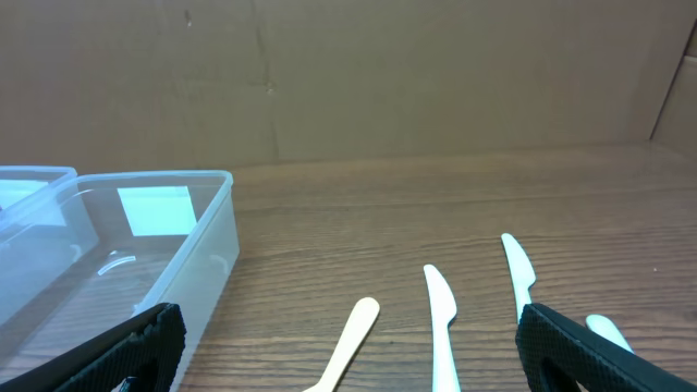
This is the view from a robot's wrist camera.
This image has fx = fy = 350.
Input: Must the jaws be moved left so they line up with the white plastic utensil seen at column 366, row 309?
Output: no
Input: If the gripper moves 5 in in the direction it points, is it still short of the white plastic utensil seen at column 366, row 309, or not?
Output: yes
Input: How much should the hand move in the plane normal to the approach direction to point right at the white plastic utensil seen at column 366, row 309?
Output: 0.7 in right; 6.2 in down
